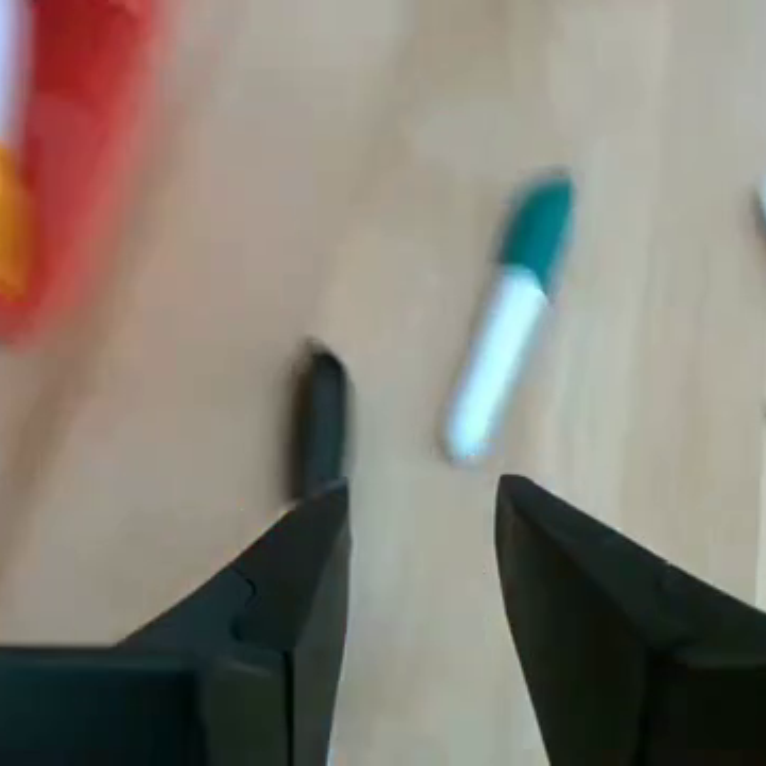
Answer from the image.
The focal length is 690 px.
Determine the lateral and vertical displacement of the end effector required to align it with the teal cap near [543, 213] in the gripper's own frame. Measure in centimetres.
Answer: 4.3 centimetres right and 3.4 centimetres up.
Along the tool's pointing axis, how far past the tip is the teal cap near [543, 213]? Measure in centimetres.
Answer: 9.9 centimetres.
